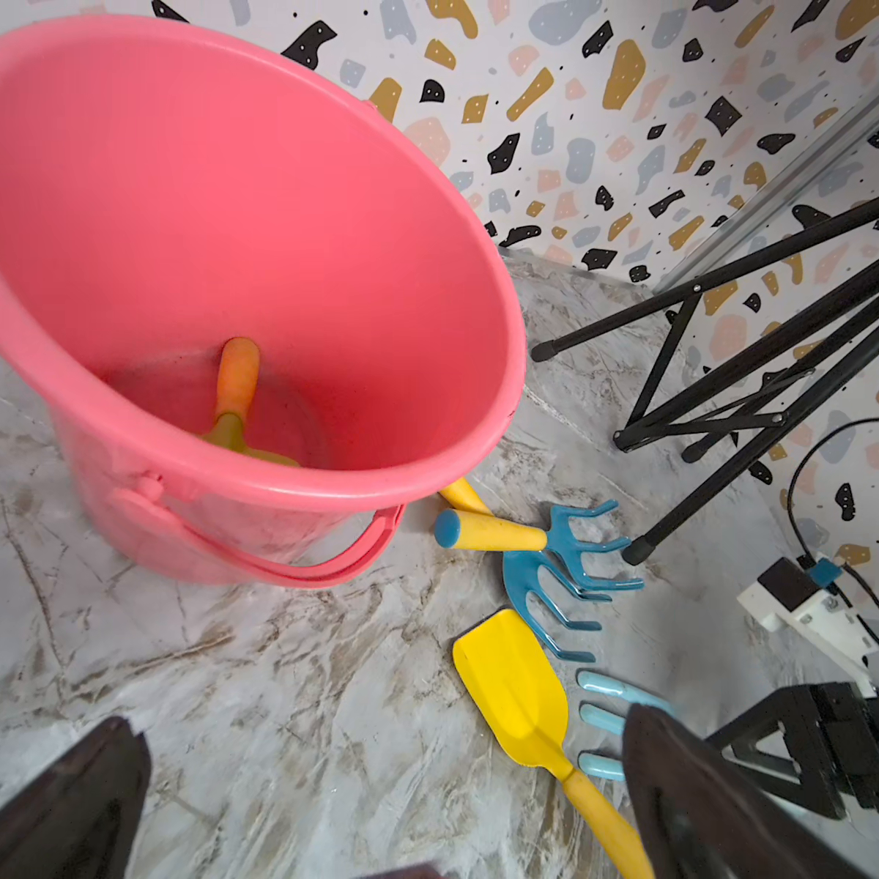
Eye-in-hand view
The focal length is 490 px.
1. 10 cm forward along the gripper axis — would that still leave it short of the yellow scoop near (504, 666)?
yes
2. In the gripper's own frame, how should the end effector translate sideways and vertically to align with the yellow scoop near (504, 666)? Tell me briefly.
You'd move 8.3 cm right and 19.1 cm down.
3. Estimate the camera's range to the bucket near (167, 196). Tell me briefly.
Maybe 24.2 cm.
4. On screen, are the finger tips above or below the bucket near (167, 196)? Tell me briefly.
In the photo, the finger tips are below the bucket near (167, 196).
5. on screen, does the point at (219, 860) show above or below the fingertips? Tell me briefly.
In the image, the point at (219, 860) is below the fingertips.
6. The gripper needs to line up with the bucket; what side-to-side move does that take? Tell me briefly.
Roughly 10.7 cm left.
